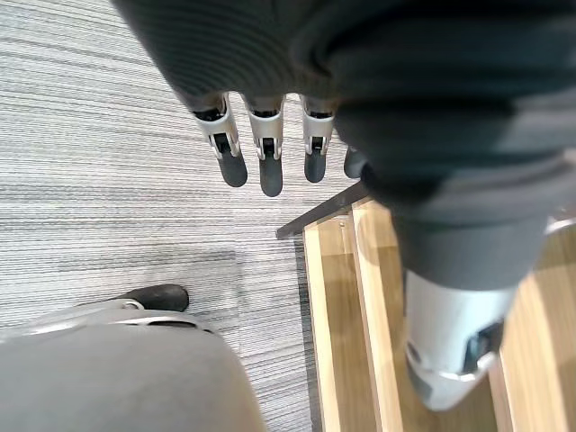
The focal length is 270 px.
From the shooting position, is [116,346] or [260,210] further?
[260,210]

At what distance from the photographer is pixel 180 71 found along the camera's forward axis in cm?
7.7

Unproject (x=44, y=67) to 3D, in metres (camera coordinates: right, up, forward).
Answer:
(-0.462, 0.292, 0.497)

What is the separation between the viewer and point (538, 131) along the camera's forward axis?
0.136 feet

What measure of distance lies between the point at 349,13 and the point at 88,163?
60.7 centimetres

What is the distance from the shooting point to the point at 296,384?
586 mm

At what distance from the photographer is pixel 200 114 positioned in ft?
0.384

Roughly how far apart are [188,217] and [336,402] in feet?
1.494

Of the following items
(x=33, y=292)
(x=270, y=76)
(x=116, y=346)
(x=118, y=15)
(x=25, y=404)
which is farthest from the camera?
(x=118, y=15)

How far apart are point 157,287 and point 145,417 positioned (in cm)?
45.2

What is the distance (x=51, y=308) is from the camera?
45.2 cm

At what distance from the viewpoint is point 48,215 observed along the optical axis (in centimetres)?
47.0

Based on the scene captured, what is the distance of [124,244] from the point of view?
1.657 feet

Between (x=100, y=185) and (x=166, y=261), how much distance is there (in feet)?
0.604

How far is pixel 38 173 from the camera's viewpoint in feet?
1.552

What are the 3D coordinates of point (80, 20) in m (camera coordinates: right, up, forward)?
(-0.423, 0.405, 0.531)

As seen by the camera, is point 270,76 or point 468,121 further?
point 270,76

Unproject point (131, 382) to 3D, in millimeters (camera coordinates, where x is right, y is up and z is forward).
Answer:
(-74, -72, 123)

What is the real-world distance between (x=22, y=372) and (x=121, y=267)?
0.405 m

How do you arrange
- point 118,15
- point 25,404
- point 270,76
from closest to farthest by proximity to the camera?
point 270,76 < point 25,404 < point 118,15

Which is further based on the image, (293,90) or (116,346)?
(116,346)

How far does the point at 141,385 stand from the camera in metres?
0.122

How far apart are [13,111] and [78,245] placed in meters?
0.261
